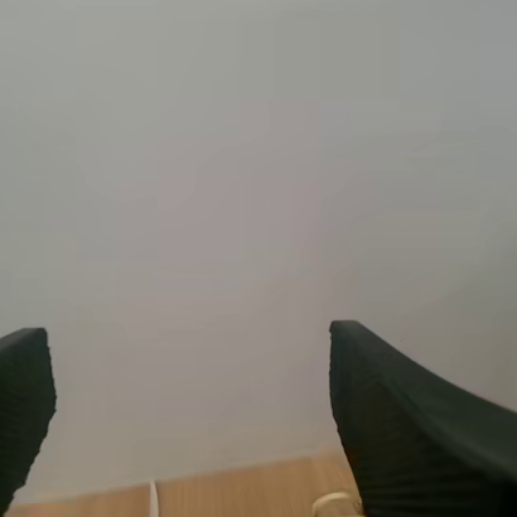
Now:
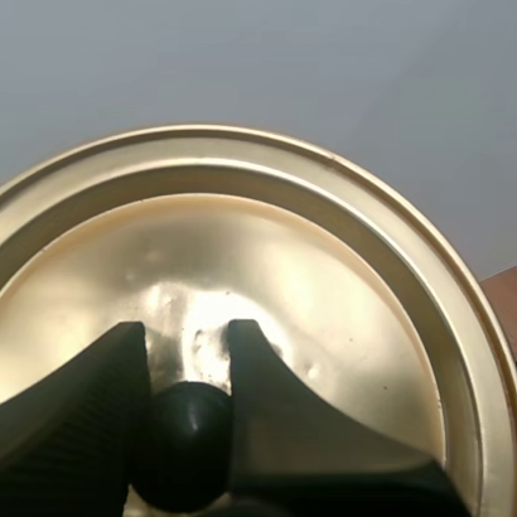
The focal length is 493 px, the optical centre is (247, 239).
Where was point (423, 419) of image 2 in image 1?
out of view
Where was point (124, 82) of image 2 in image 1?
[298, 252]
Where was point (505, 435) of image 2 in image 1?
out of view
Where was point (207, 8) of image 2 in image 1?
[365, 216]
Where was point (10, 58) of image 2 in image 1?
[234, 233]
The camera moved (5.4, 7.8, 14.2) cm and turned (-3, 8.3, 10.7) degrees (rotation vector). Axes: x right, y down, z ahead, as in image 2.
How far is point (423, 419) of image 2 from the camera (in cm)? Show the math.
Same point in image 1: out of view, so can't triangulate
Depth by eye ~ 13.6 cm
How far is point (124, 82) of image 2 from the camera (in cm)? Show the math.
Same point in image 1: (298, 252)
Lens distortion: small
Without the rotation = (298, 252) rotated by (3, -8.3, -10.7) degrees = (226, 223)
Disparity in y = 223 - 82 = 141 px
Pixels from centre = 223 - 239 = -16 px
Depth = (focal length * move down - pixels from centre * move ahead) / disparity = (493 * 7.8 - (-16) * 14.2) / 141 = (3845.4 - (-227.2)) / 141 = 4072.6 / 141 = 28.9 cm
